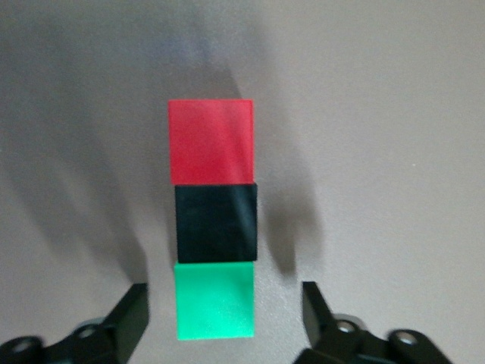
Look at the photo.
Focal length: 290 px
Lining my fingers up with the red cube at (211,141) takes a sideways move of 3 millimetres to the left.
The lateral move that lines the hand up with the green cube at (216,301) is 2 millimetres to the left.
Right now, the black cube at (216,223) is 54 millimetres from the gripper tips.
